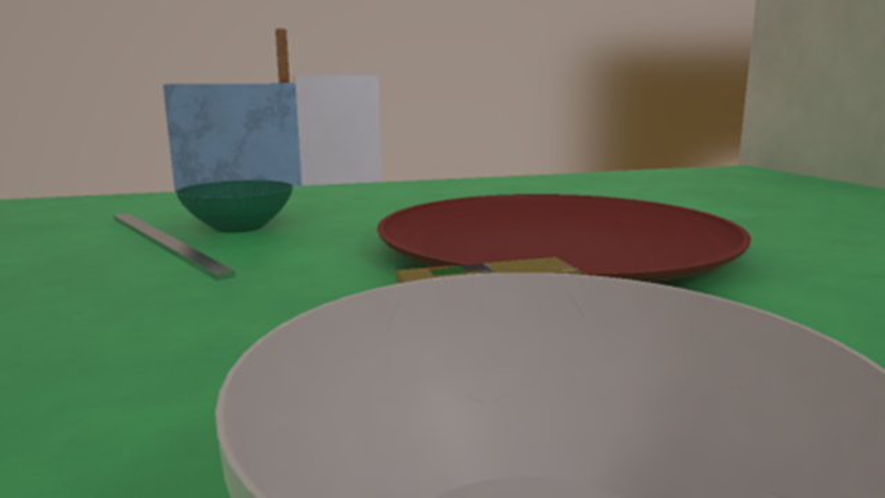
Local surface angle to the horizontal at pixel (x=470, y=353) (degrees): 67 degrees
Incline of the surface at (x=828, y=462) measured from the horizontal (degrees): 66 degrees
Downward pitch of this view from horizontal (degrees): 14 degrees
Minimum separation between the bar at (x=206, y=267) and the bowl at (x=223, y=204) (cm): 2 cm
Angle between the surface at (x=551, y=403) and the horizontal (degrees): 56 degrees
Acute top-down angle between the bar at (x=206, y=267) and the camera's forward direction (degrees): 40 degrees
